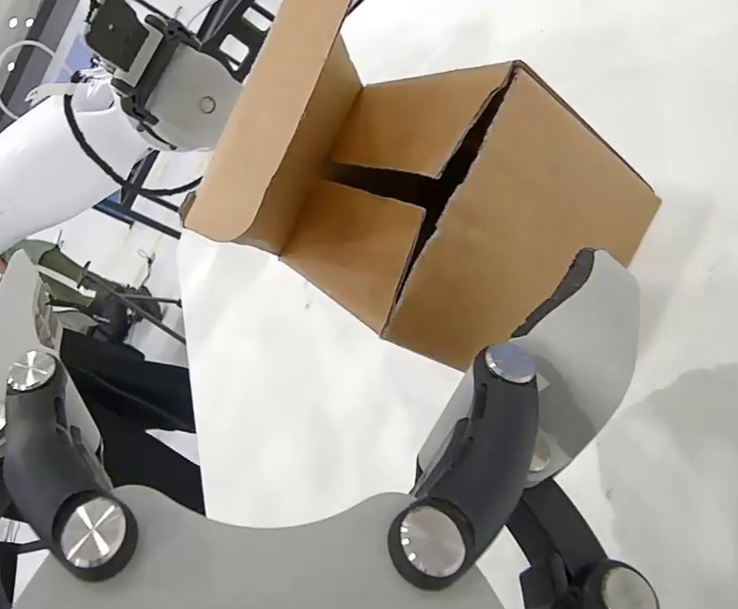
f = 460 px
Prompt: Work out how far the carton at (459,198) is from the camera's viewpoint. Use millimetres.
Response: 126

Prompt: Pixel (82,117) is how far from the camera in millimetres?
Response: 276

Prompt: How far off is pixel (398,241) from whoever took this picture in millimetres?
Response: 138

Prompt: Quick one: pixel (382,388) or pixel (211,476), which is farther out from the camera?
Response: pixel (211,476)

